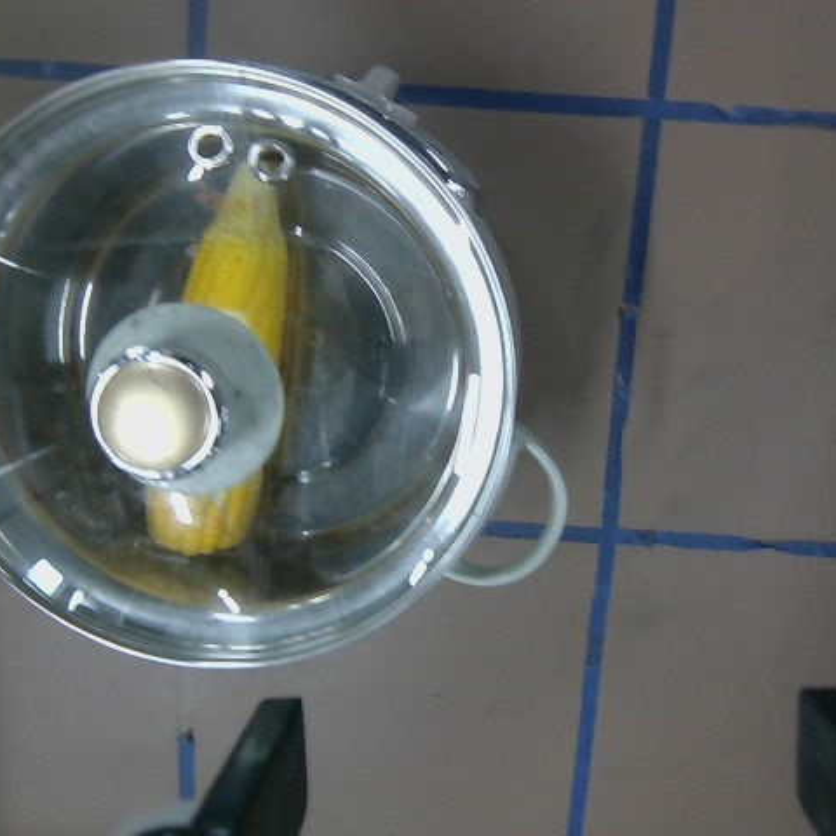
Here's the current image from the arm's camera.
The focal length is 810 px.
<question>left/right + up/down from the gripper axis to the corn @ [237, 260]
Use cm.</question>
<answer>12.5 centimetres left / 11.0 centimetres up</answer>
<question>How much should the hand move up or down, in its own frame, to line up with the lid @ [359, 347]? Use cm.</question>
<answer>7.1 centimetres up</answer>
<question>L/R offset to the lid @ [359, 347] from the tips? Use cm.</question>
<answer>7.8 centimetres left</answer>
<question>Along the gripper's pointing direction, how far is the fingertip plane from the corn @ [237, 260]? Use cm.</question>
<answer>21.4 centimetres</answer>
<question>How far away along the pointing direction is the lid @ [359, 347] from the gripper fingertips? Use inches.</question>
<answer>10.4 inches</answer>
